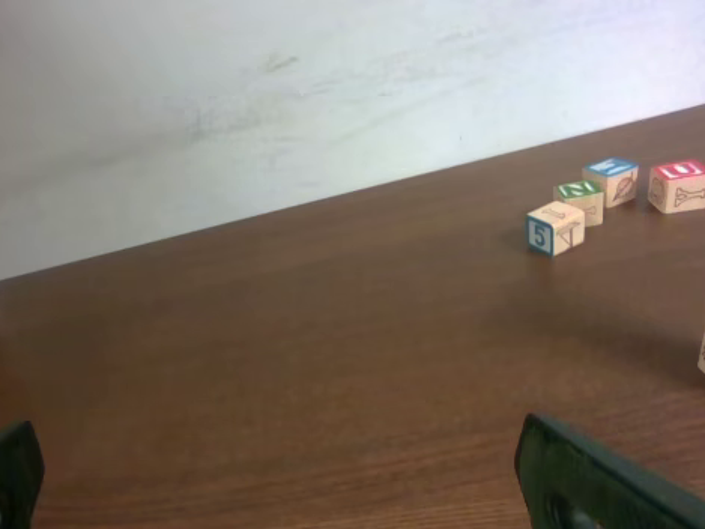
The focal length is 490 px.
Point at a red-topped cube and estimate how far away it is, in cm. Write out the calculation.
Position in the image: (680, 179)
Edges: (680, 161), (680, 211)
Apparent span = 211 - 161 = 50 px
True span: about 4.2 cm
Distance = focal length * true span / apparent span = 490 * 4.2 / 50 = 41.2 cm
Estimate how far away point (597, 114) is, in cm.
56.9
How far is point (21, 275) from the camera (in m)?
0.711
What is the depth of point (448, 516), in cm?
24.1
